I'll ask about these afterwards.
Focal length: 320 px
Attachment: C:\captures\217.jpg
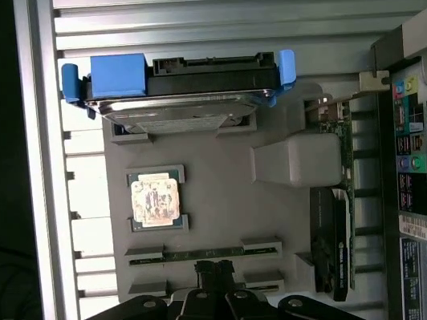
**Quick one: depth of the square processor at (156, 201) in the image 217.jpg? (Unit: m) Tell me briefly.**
Looks like 0.283 m.

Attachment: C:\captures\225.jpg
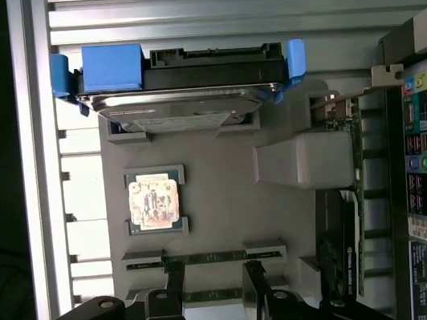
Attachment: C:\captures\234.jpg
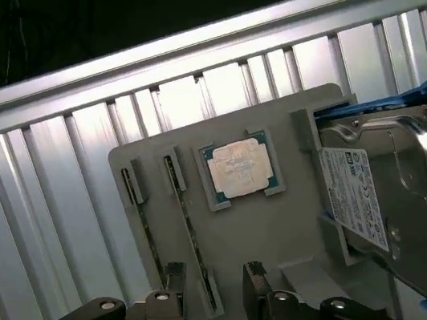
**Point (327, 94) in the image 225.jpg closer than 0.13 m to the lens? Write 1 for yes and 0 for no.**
0

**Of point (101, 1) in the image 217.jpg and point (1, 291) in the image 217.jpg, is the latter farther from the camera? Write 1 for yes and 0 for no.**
1

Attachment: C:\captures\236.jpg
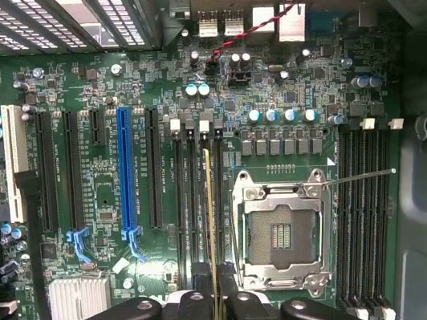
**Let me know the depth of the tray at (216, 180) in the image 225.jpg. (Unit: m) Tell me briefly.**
Maybe 0.287 m.

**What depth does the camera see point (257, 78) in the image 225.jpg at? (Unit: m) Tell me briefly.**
Estimated at 0.148 m.

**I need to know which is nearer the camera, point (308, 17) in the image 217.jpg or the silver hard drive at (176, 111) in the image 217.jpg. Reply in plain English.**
The silver hard drive at (176, 111) in the image 217.jpg, it seems.

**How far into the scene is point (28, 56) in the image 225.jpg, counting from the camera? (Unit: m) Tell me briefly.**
Estimated at 0.285 m.

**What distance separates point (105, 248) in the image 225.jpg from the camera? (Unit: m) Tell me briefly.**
0.288 m or so.

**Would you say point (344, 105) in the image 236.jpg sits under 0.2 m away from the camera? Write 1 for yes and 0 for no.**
0

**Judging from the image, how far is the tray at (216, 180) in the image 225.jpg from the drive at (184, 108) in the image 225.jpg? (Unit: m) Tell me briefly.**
Approximately 0.128 m.

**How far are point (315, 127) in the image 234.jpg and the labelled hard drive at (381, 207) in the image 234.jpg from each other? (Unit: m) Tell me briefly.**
Straight line: 0.078 m.

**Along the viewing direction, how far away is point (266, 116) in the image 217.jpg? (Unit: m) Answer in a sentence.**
It's roughly 0.306 m from the lens.

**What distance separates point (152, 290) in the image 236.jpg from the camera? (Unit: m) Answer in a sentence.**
It's about 0.246 m away.

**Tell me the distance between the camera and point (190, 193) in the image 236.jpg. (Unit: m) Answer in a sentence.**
That's 0.242 m.

